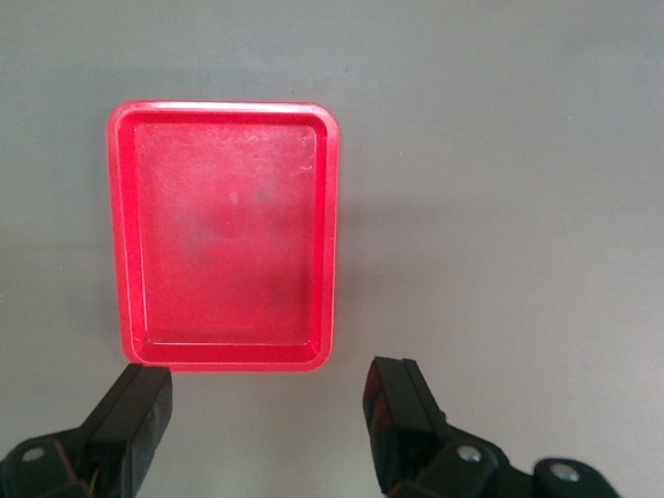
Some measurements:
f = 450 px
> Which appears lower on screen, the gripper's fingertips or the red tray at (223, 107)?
the gripper's fingertips
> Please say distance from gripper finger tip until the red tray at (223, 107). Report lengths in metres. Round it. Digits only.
0.41
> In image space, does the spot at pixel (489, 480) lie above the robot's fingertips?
no
